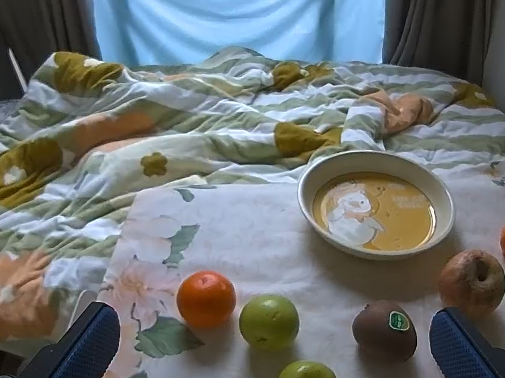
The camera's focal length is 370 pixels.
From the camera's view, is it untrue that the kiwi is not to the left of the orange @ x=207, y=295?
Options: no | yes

no

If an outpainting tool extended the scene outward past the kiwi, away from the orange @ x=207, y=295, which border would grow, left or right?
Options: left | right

right

